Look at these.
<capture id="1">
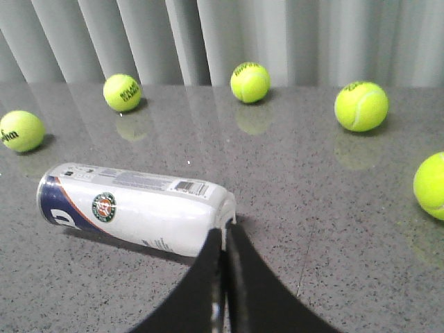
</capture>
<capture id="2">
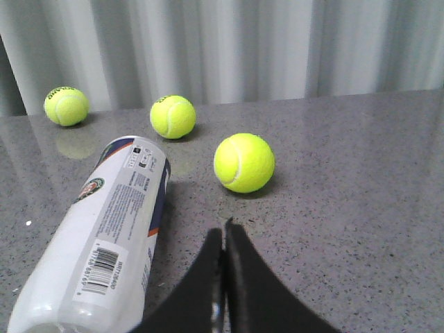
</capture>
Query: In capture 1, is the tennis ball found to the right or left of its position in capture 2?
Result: Right
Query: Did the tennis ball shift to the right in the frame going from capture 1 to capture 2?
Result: No
